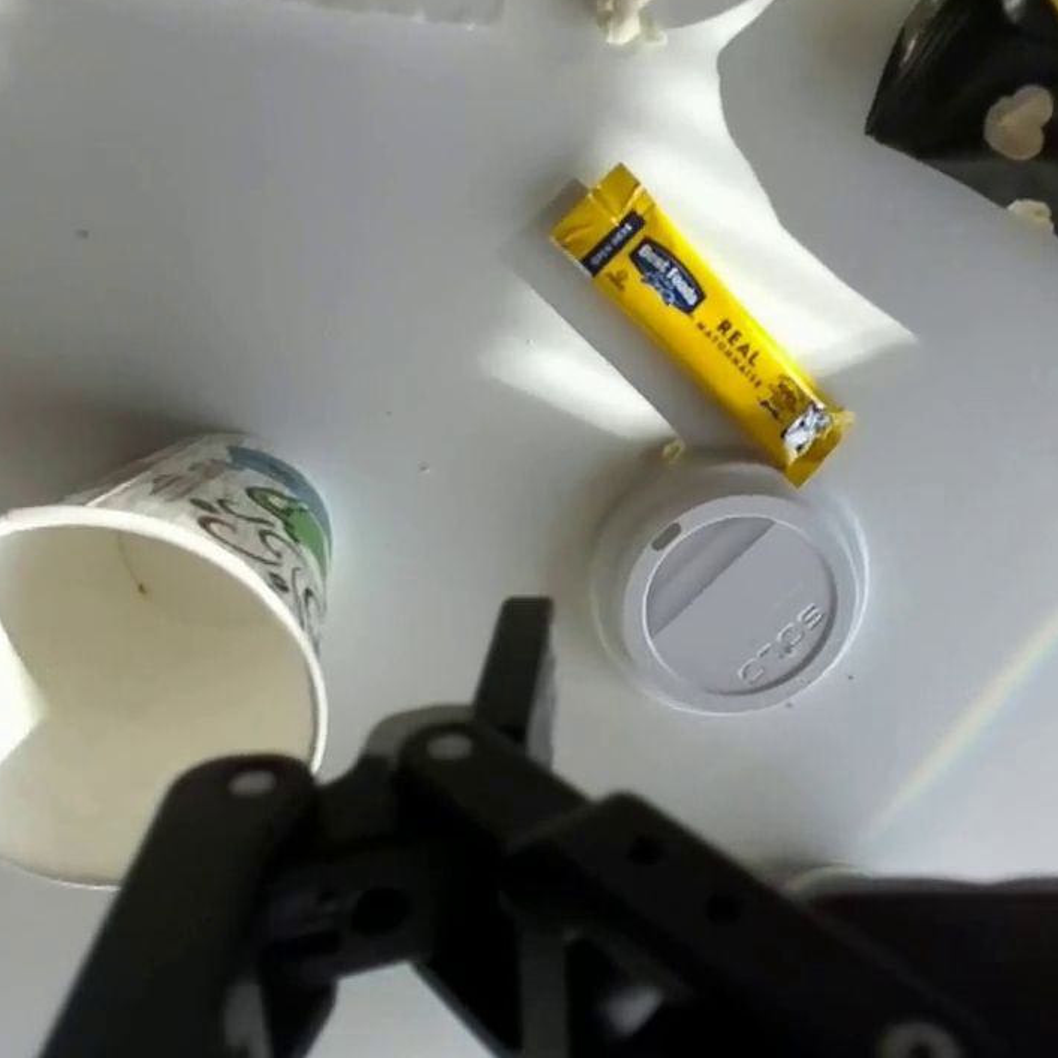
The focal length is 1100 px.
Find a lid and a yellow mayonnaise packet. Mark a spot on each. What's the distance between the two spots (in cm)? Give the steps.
Lid: at (729, 591), depth ≈ 35.6 cm
Yellow mayonnaise packet: at (615, 232), depth ≈ 31.1 cm
Difference across the image ≈ 11.1 cm
Depth difference = 35.6 − 31.1 = 4.5 cm
Total distance = √(difference across the image² + depth difference²) = √(11.1² + 4.5²) = 12.0 cm
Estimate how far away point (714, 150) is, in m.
0.31
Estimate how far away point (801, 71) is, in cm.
31.1
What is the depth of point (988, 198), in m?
0.33
